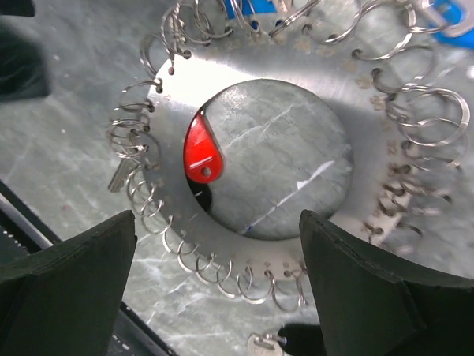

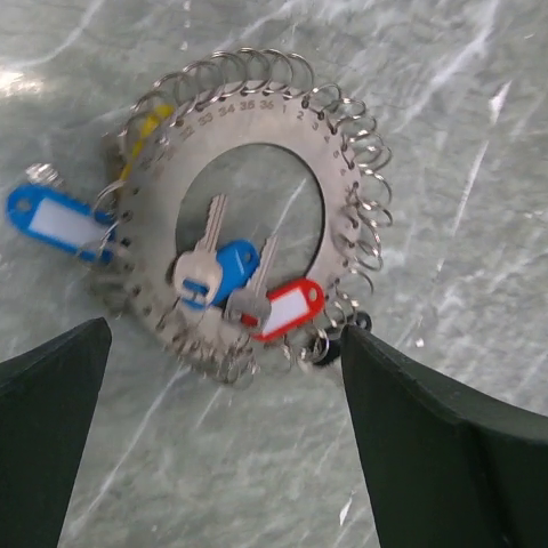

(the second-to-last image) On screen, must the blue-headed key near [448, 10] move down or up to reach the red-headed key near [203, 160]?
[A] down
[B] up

A

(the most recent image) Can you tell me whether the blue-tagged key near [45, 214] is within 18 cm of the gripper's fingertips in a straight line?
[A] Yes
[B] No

A

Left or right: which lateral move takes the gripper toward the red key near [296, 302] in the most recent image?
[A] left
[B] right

B

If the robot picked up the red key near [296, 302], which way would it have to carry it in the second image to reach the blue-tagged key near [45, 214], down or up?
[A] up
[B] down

A

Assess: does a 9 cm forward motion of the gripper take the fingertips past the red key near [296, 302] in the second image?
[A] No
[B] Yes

B

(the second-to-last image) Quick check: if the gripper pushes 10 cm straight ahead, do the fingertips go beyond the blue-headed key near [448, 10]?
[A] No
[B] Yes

B

